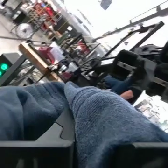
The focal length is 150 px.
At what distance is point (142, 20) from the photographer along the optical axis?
9.626 ft

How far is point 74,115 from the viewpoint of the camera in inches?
3.20

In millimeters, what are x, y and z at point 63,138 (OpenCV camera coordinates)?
(-8, 22, 60)

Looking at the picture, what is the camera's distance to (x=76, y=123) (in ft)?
0.239

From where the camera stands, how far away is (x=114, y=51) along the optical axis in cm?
251.9

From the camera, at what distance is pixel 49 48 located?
182.6 centimetres

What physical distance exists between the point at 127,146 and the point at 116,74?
1.035ft

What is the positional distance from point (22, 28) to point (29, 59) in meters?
3.505

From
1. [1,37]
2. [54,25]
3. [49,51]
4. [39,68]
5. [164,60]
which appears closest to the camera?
[164,60]

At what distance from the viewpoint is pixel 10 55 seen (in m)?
1.894

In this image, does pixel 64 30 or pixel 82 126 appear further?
pixel 64 30

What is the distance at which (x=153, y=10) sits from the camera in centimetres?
254.0

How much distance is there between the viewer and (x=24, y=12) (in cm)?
443.0

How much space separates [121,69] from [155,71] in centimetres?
6.6

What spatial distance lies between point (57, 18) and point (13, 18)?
1358 mm

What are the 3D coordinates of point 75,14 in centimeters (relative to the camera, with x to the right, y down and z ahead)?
(-28.4, -218.0, 476.3)

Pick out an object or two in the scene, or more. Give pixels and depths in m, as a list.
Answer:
- hat (102, 117): 0.069 m

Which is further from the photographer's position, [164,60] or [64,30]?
[64,30]
